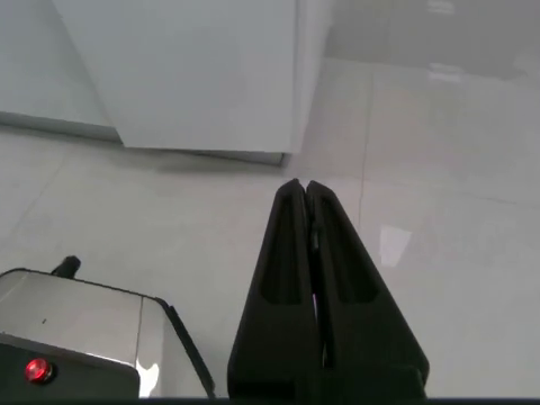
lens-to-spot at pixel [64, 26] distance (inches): 27
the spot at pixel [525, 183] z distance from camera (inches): 33
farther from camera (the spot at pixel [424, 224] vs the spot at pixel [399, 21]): spot at pixel [399, 21]
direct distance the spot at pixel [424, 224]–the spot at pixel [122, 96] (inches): 27
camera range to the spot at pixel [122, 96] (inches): 30
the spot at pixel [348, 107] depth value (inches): 39
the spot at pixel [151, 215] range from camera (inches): 32
